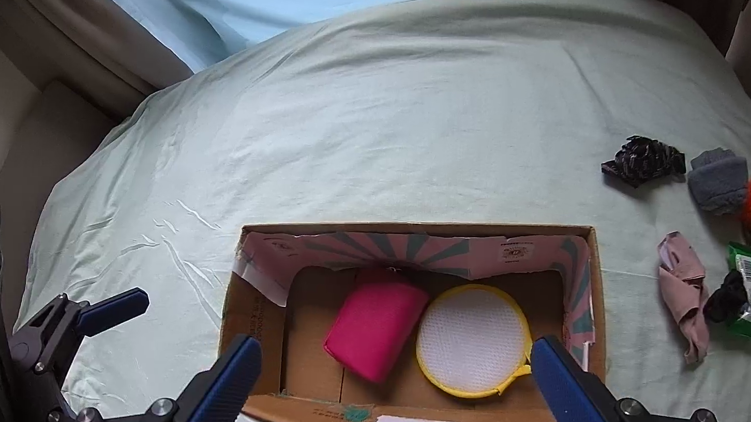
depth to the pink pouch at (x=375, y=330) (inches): 10.7
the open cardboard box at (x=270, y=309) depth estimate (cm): 30.9
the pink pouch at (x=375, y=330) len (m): 0.102
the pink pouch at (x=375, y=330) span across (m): 0.069
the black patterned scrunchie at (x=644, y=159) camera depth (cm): 24.8
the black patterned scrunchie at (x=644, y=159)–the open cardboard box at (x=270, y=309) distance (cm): 42.8
